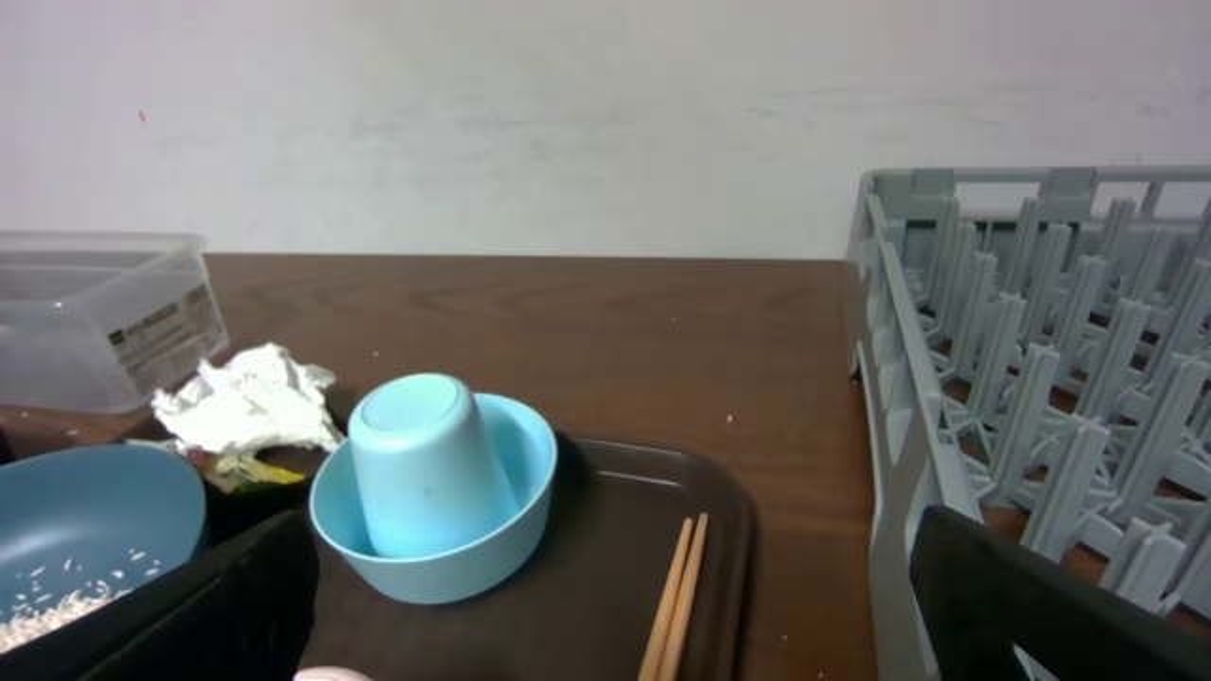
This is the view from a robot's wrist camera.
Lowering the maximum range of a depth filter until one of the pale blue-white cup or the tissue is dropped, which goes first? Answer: The tissue.
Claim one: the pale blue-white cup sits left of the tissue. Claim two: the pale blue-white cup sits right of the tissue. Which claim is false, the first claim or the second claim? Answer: The first claim.
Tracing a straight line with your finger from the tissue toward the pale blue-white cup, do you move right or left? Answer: Right.
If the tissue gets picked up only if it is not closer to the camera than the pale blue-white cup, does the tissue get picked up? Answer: Yes.
